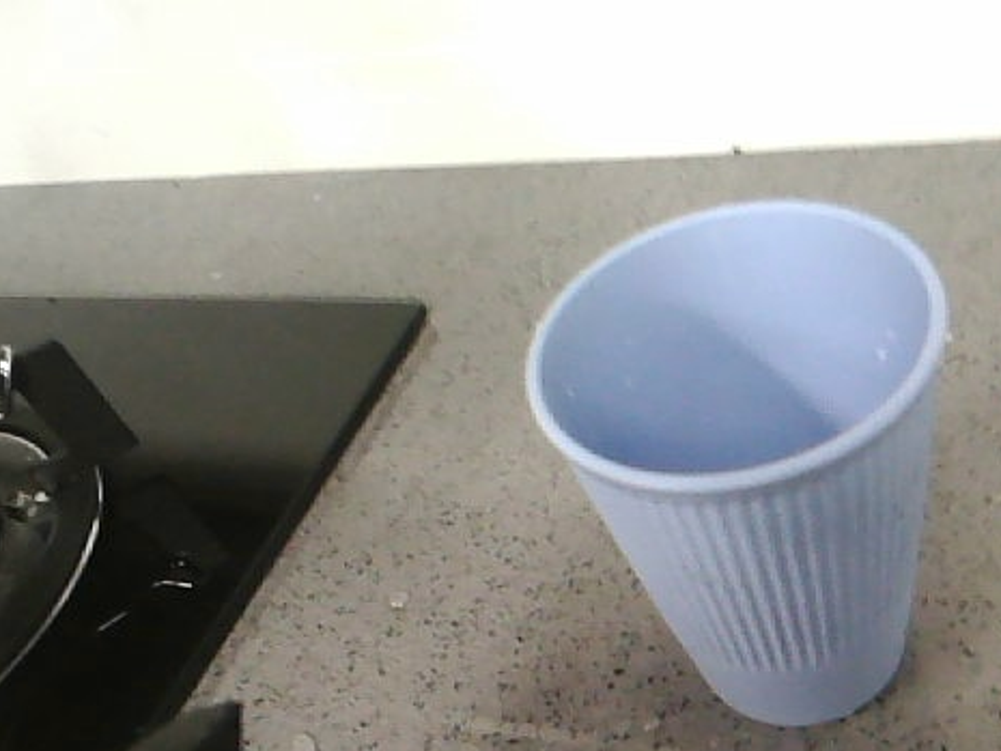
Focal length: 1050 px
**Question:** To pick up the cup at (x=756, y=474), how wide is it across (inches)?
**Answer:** 3.0

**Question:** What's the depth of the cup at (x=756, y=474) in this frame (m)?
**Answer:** 0.179

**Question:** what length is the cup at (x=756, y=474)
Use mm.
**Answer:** 108

